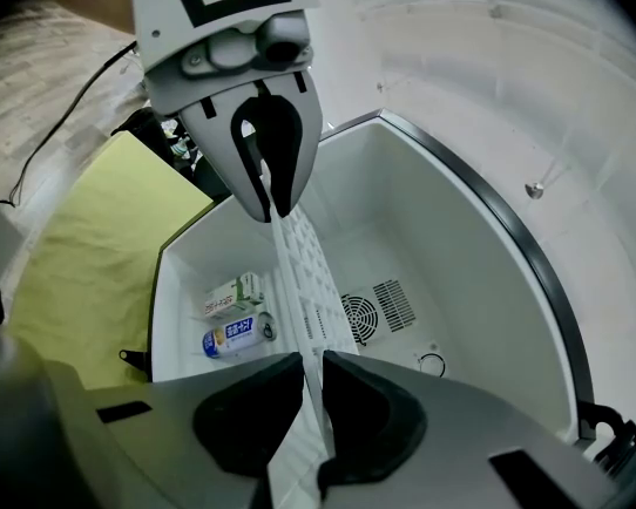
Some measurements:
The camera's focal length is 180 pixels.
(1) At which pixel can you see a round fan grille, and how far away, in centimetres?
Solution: column 359, row 316, 29.6 centimetres
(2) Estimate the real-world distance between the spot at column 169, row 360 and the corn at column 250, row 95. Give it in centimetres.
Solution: Not in frame
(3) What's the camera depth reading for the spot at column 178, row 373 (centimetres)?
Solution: 19.3
